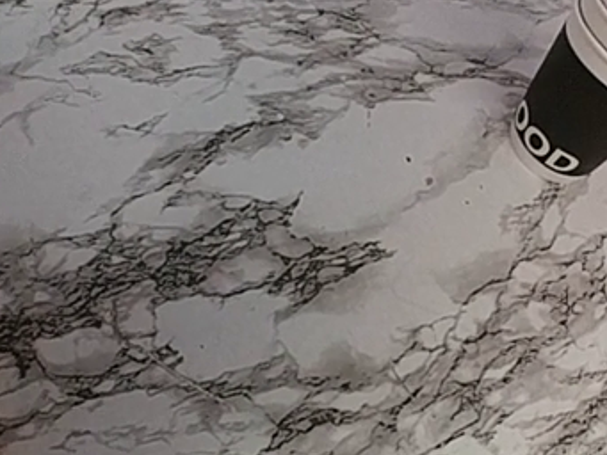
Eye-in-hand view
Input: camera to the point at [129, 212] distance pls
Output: The depth is 29.8 cm.
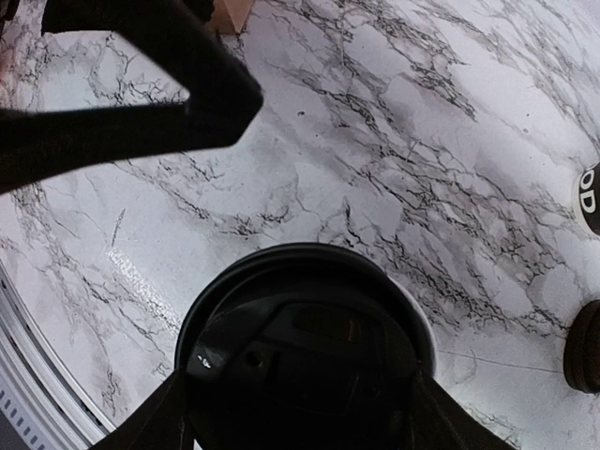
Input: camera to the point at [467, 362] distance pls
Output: The depth is 20.4 cm.
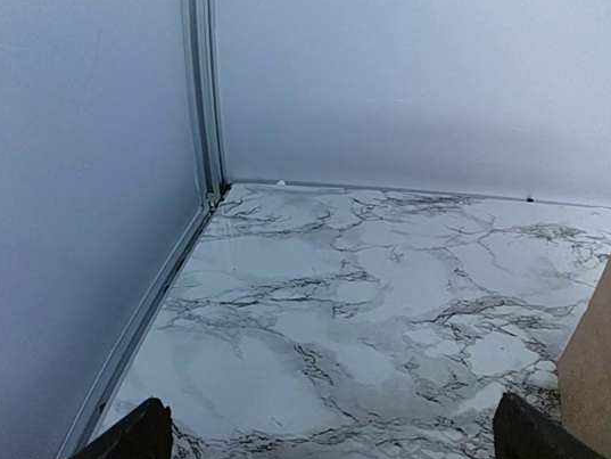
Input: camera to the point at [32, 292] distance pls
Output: The depth is 21.3 cm.
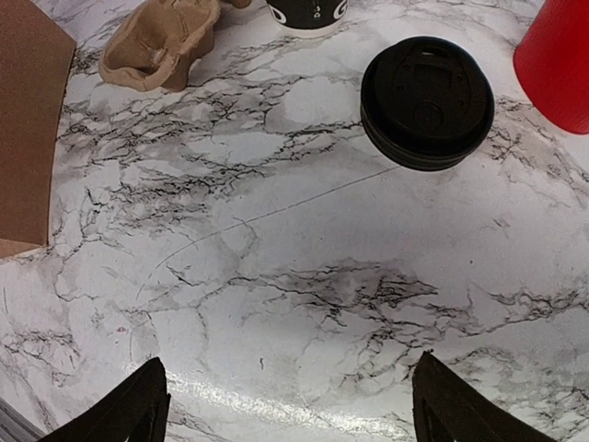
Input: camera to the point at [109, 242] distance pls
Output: The depth is 22.7 cm.
